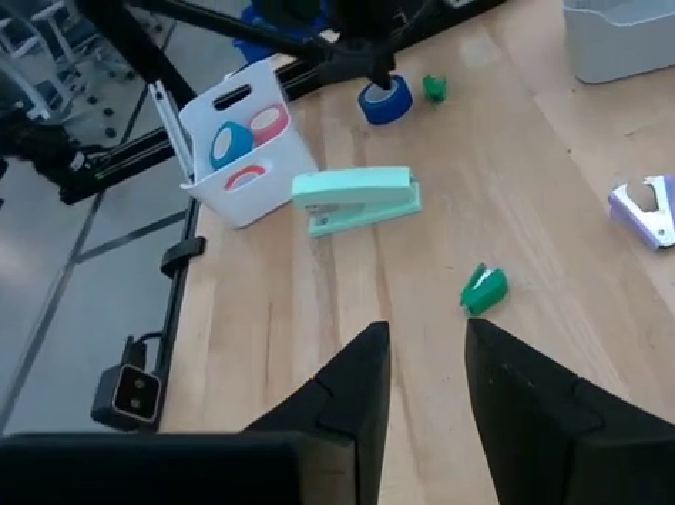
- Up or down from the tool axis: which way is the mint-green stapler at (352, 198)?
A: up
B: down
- B
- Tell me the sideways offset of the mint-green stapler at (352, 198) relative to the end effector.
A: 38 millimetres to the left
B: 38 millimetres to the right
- A
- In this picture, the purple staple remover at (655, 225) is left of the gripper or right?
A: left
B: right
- B
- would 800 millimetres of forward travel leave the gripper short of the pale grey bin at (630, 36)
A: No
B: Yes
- A
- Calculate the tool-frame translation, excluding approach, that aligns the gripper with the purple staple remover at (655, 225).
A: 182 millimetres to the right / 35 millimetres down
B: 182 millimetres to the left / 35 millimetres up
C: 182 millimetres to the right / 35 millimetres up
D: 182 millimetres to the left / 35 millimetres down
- A
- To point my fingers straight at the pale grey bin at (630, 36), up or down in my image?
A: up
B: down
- A
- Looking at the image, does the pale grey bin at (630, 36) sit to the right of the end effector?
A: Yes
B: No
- A
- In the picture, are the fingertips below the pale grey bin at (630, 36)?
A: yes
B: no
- A
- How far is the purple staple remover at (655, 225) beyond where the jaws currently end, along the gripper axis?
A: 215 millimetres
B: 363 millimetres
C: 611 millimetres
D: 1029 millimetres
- A
